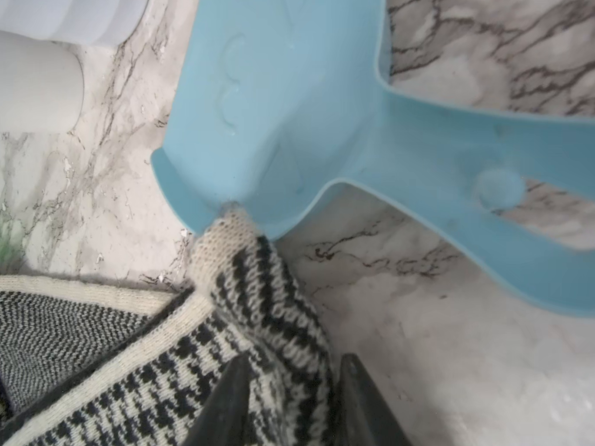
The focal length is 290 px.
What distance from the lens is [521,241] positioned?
2.96 inches

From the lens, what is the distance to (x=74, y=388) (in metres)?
0.213

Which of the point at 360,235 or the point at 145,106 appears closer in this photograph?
the point at 360,235

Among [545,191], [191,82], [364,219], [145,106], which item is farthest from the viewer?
[145,106]

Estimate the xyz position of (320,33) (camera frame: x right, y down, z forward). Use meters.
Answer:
(0.010, -0.079, 0.126)

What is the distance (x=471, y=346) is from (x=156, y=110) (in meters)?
0.209

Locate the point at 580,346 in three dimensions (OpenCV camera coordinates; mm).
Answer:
(88, 36, 96)

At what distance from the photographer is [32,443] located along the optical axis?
24.1cm

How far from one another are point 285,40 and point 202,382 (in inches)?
6.73

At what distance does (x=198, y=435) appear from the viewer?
66 mm

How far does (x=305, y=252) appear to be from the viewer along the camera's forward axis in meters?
0.141

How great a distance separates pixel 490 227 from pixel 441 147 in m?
0.024

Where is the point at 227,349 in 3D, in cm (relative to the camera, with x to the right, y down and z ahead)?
(-3.6, 6.0, 15.1)

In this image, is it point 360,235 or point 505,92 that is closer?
point 505,92

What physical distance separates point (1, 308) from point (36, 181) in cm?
12.6

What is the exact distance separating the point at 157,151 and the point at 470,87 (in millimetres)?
166

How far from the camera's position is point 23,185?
31.0 cm

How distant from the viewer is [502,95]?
9.9cm

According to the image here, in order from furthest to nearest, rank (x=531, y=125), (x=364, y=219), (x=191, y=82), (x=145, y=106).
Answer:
1. (x=145, y=106)
2. (x=191, y=82)
3. (x=364, y=219)
4. (x=531, y=125)

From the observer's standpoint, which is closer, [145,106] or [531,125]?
[531,125]

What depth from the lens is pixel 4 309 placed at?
290 millimetres

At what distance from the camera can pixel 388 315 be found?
124 millimetres
